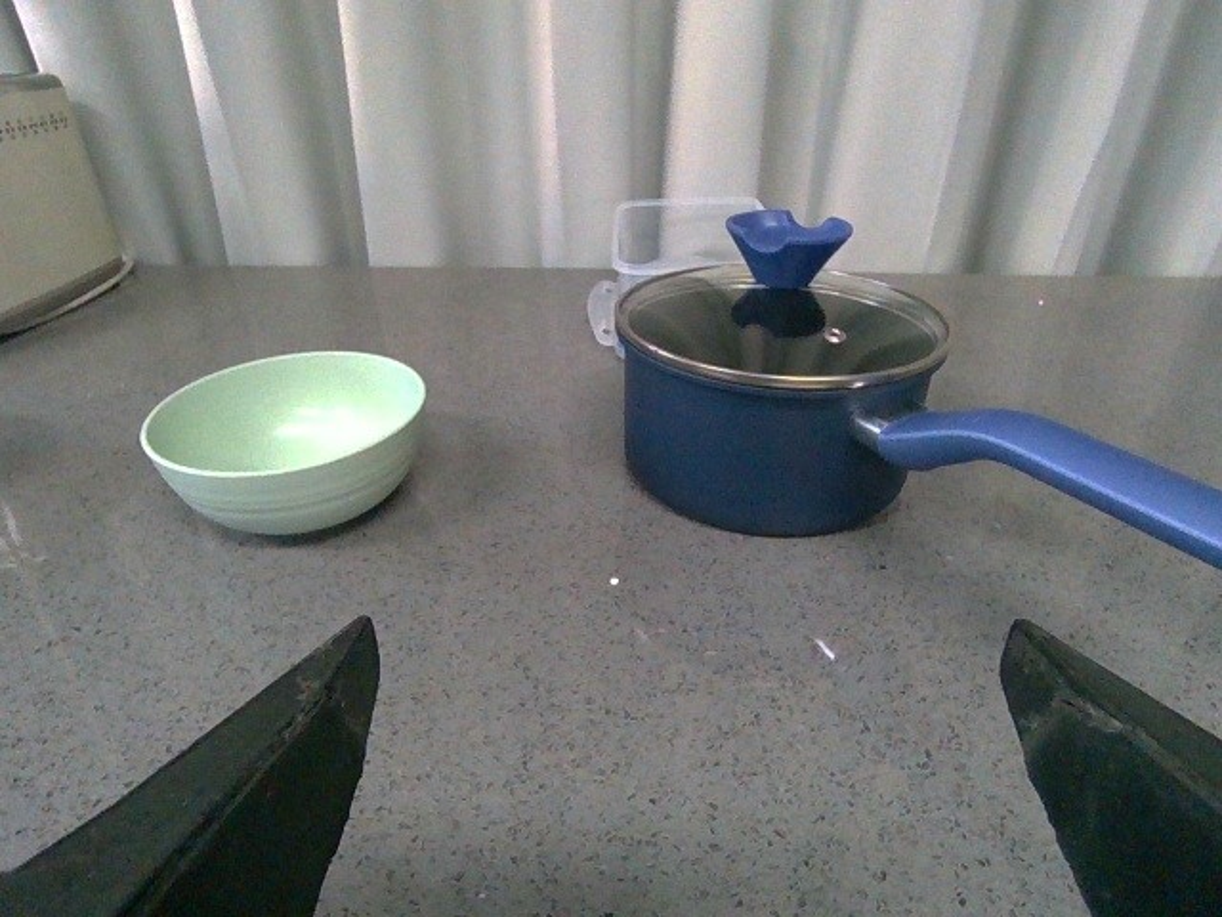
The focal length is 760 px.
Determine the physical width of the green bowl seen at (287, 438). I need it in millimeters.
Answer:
Approximately 123 millimeters
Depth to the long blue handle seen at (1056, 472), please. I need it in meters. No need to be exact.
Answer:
Approximately 0.26 meters
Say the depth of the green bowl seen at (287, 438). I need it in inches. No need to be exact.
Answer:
Approximately 17 inches
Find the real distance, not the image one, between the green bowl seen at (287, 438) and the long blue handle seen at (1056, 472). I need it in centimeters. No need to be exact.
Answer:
Approximately 38 centimeters
